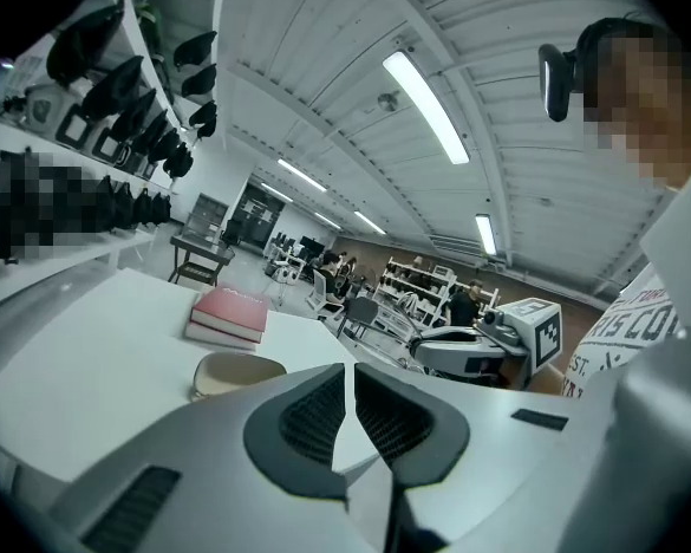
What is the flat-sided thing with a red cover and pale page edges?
It is a thick book.

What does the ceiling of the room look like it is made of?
It looks like it is made of corrugated metal panels.

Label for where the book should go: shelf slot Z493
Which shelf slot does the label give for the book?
Slot Z493

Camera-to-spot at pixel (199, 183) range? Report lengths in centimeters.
341 centimeters

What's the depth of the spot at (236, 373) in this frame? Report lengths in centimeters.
27 centimeters

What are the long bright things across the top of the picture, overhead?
They are ceiling light fixtures.

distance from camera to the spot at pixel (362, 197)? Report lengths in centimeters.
418 centimeters

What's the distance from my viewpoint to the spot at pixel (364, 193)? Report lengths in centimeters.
388 centimeters

